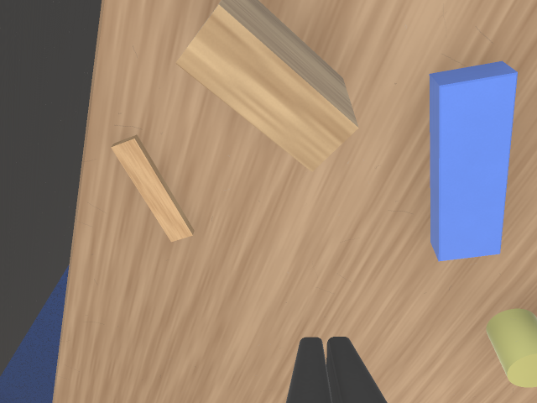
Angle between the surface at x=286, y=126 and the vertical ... 90°
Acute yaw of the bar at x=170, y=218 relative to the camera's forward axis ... 25°
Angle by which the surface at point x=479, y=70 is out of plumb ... 0°
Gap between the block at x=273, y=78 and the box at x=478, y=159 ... 4.4 cm
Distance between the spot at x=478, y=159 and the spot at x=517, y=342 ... 14.2 cm
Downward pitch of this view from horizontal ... 57°
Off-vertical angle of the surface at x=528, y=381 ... 90°
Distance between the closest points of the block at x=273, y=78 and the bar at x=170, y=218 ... 7.2 cm
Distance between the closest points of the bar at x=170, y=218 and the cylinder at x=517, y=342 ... 22.0 cm
